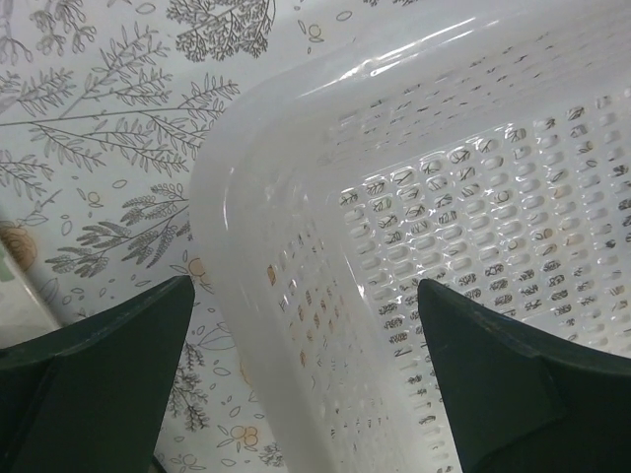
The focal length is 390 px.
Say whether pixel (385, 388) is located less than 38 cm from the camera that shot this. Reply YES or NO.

YES.

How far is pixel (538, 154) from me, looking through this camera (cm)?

Approximately 21.0 cm.

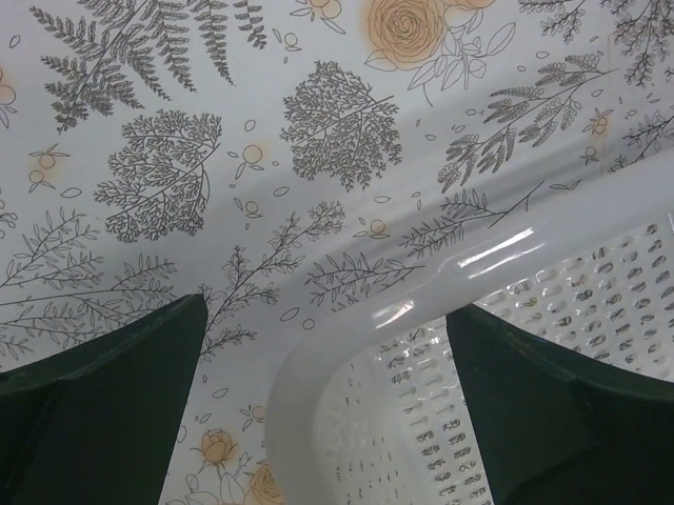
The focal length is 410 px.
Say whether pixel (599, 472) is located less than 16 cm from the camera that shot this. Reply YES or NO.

YES.

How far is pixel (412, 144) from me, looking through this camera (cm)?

Approximately 21.0 cm.

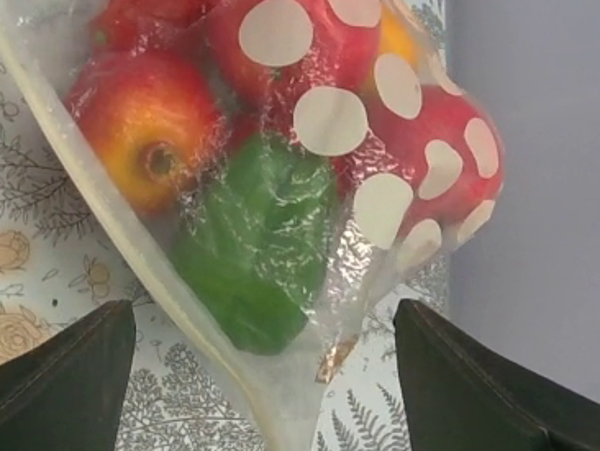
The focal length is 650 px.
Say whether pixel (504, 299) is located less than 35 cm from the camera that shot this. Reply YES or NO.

NO.

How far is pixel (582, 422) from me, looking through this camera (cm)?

Approximately 8.0 cm.

